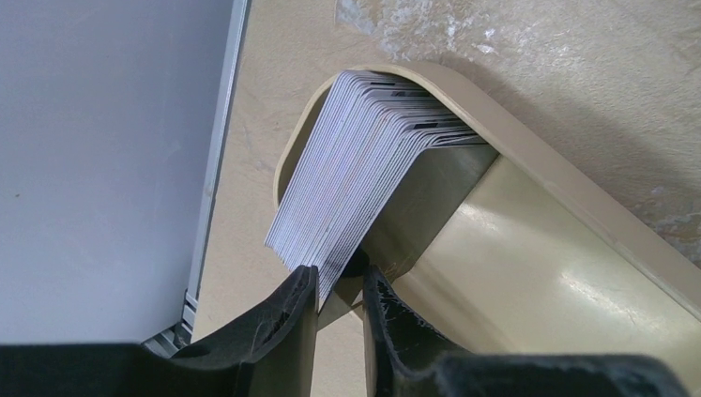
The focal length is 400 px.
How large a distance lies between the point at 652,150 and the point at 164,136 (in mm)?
279

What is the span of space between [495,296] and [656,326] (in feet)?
0.199

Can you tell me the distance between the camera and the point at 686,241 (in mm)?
137

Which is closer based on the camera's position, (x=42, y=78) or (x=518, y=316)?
(x=518, y=316)

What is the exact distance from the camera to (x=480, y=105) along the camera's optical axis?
13.1cm

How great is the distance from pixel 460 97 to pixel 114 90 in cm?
20.7

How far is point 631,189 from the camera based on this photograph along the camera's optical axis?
0.464 feet

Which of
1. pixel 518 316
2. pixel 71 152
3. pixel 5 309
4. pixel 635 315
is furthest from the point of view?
pixel 5 309

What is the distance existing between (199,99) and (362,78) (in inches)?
7.37

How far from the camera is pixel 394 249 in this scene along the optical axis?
0.584 feet

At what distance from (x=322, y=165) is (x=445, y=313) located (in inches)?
4.05

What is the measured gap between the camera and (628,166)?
0.458 feet

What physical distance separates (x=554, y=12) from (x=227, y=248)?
24.4cm

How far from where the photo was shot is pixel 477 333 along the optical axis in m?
0.189

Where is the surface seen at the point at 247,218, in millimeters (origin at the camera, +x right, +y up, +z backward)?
(-68, -13, -268)

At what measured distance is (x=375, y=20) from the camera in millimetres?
174

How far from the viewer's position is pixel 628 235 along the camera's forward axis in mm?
115

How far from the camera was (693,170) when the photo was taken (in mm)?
130

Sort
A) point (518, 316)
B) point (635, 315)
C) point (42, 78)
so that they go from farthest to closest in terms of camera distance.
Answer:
point (42, 78) > point (518, 316) > point (635, 315)

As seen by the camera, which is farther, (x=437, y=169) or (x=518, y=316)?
(x=518, y=316)

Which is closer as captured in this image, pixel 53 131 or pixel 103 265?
pixel 53 131

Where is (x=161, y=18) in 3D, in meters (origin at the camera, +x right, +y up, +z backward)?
(-0.108, 0.103, -0.235)

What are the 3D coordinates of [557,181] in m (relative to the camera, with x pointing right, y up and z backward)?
(0.059, 0.005, -0.113)
